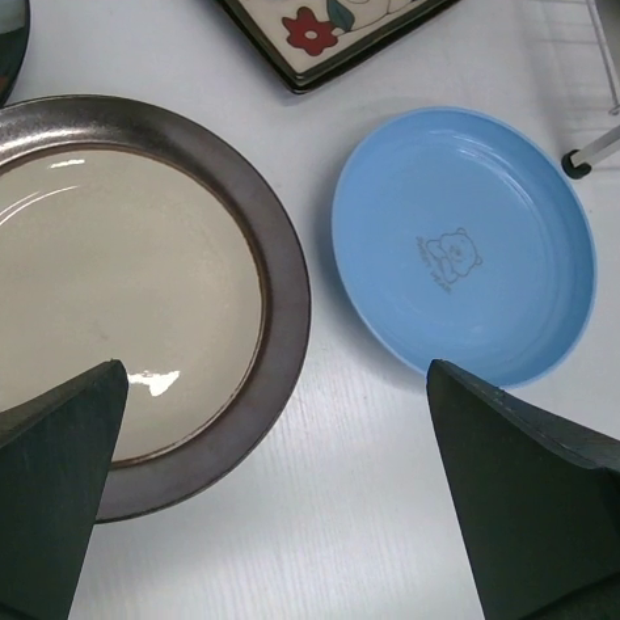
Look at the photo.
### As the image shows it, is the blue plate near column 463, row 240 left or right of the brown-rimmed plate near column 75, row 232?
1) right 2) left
1

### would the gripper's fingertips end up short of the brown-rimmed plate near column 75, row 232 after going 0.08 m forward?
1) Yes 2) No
1

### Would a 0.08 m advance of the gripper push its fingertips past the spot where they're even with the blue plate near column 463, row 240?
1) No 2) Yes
1

